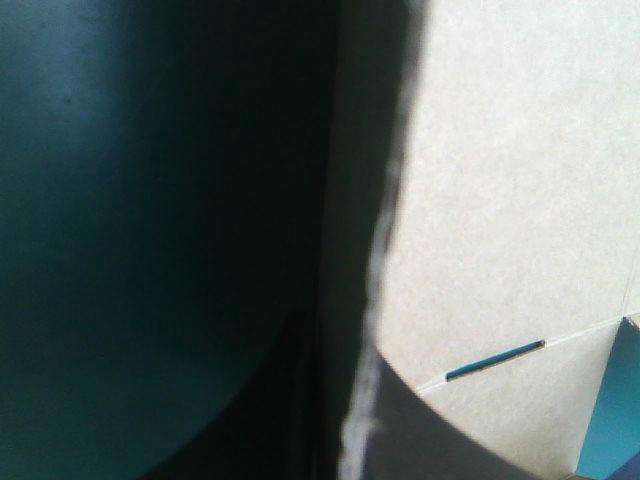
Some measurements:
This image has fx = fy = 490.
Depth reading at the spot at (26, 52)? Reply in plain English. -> The spot at (26, 52) sits about 3.8 inches away.
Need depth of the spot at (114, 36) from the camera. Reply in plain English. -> I'd say 4.0 inches.
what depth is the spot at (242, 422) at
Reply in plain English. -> It's 2.8 inches away.
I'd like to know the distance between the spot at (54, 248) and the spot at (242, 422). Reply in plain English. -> Straight line: 2.4 inches.
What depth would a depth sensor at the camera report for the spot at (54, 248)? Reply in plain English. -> Approximately 4.2 inches.
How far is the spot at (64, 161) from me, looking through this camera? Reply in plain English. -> The depth is 4.1 inches.
